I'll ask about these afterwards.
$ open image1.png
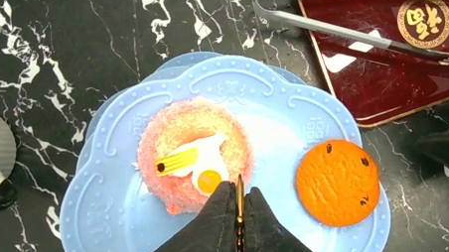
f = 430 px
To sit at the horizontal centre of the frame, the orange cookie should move left.
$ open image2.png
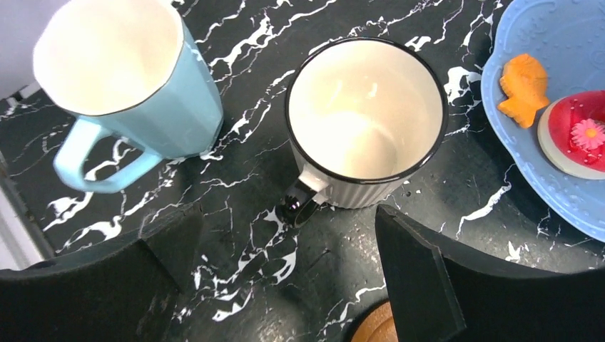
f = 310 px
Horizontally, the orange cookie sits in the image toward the right.
